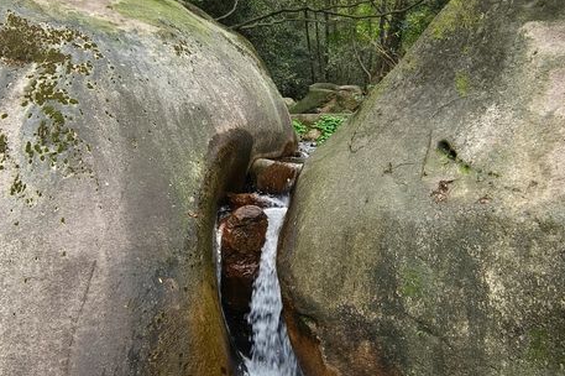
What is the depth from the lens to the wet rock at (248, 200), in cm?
440.2
